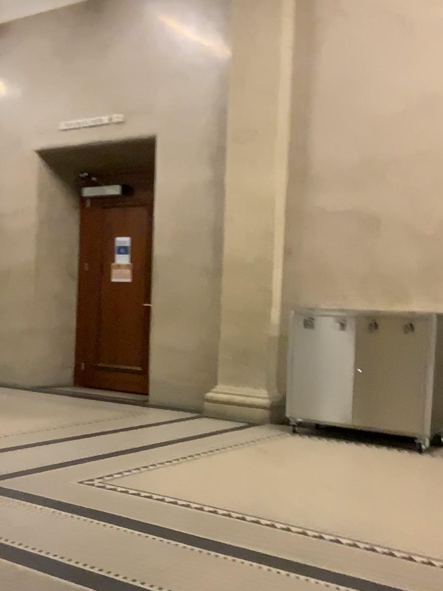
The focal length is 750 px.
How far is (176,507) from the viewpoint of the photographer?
11.8 feet

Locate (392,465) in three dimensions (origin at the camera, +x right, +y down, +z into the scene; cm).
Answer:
(110, 109, 482)

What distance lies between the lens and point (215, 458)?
15.5ft

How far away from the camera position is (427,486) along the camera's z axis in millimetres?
4306

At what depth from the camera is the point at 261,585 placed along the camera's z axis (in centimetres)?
264

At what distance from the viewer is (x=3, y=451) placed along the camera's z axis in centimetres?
455

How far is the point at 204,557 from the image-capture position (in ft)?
9.54

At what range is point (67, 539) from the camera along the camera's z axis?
3.02m

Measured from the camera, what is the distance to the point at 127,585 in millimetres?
2560

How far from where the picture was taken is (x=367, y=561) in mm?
2988
